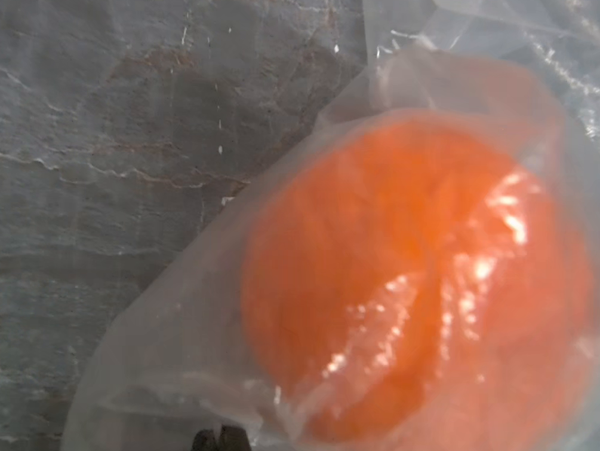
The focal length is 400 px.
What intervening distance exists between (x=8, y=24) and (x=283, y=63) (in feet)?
0.26

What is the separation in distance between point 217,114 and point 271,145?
1.9cm

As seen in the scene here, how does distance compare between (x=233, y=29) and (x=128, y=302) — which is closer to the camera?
(x=128, y=302)

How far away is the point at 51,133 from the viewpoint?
0.10 meters

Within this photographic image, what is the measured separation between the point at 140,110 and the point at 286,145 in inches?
1.78

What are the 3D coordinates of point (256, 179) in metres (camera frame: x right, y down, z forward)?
(-0.014, -0.013, 0.120)

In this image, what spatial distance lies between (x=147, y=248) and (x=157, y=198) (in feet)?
0.04

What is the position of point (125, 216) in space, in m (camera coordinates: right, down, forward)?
(-0.047, -0.002, 0.101)

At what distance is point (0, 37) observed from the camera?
0.308ft

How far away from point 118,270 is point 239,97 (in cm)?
6.1

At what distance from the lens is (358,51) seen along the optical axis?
0.14m

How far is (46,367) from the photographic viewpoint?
0.284 feet

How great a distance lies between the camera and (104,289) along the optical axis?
96 mm

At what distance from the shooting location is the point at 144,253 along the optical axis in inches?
4.01

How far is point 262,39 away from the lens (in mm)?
129

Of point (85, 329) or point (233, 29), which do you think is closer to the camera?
point (85, 329)

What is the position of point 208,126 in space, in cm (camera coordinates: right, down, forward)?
(-2.8, -2.7, 11.6)

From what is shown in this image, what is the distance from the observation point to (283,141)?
12.6cm

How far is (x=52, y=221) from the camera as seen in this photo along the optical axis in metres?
0.09

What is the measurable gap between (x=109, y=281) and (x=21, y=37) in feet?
0.22

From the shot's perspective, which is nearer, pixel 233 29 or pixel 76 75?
pixel 76 75
